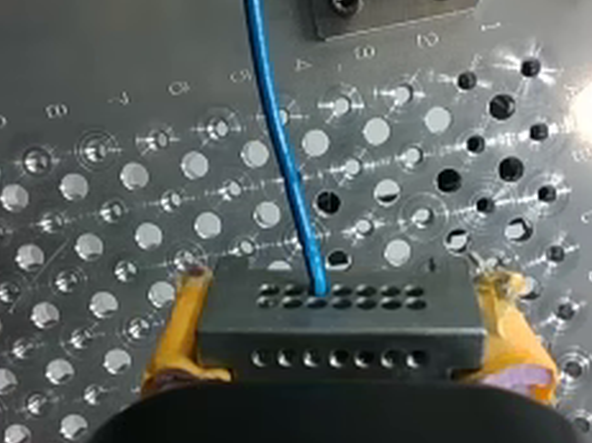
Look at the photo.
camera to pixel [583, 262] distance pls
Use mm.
248 mm
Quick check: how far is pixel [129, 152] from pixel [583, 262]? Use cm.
15.3 cm
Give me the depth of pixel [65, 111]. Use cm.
25.4 cm
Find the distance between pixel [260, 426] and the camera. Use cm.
8.0 cm
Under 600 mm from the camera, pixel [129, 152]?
yep
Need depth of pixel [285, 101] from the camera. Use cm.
24.8 cm
